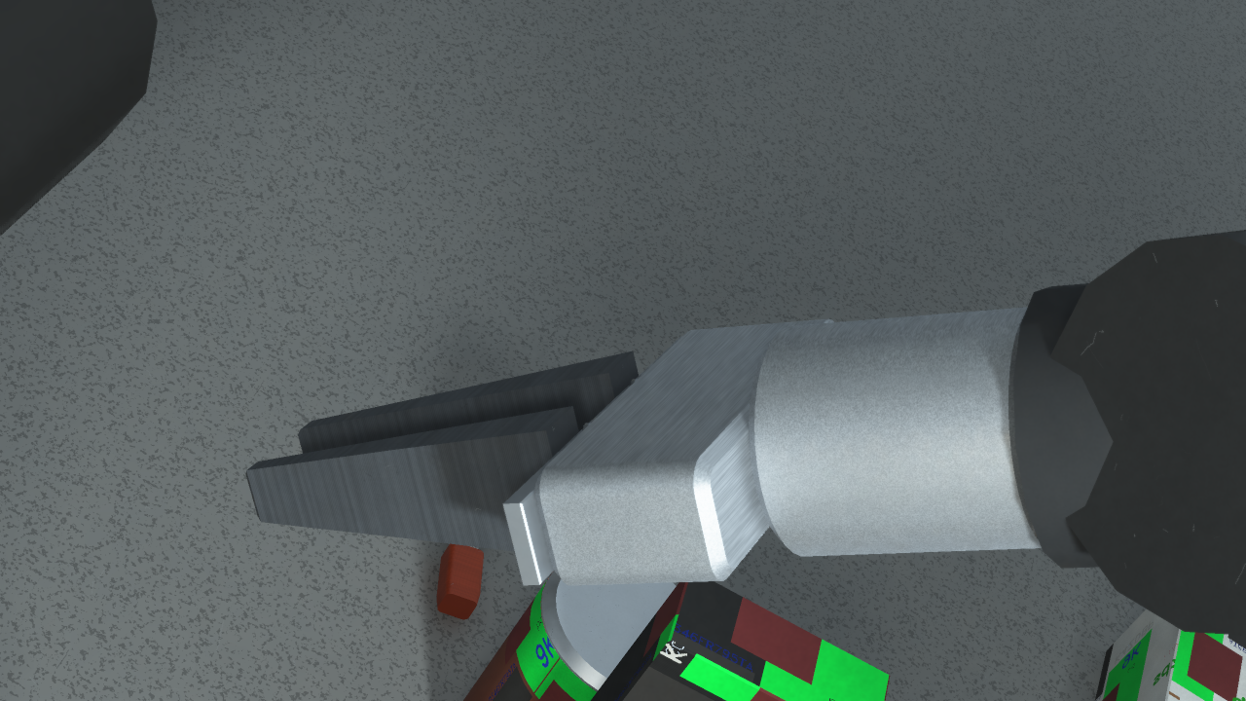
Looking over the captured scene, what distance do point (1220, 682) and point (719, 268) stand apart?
350 millimetres

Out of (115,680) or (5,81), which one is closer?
(5,81)

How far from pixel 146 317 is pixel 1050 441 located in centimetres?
58.8

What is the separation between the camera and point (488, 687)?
966 millimetres

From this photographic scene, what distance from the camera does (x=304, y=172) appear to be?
1219mm

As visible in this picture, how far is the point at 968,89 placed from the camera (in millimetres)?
1576

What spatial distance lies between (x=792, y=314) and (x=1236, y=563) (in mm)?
751

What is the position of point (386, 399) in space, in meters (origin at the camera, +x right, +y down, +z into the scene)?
(-0.109, 0.023, 1.134)

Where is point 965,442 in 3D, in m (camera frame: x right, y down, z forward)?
(0.087, 0.023, 0.623)

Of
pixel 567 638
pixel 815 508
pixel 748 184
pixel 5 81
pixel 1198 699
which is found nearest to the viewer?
pixel 5 81

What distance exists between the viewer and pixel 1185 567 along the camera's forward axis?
1.931ft

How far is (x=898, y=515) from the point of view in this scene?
2.097 ft

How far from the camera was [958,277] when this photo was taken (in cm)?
142.1

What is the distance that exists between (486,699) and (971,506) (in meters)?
0.38

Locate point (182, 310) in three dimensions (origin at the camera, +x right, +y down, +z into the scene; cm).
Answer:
(-20.0, -1.8, 111.4)

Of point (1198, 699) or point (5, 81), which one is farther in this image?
point (1198, 699)

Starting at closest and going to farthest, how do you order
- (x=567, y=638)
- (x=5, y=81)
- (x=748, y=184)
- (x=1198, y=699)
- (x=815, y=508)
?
(x=5, y=81), (x=815, y=508), (x=567, y=638), (x=1198, y=699), (x=748, y=184)

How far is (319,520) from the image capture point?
2.383 ft

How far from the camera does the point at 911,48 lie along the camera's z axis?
157.9 cm

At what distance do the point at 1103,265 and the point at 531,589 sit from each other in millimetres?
553

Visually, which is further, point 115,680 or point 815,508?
point 115,680

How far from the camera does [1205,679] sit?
3.739 ft

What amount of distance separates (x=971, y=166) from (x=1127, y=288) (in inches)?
36.60
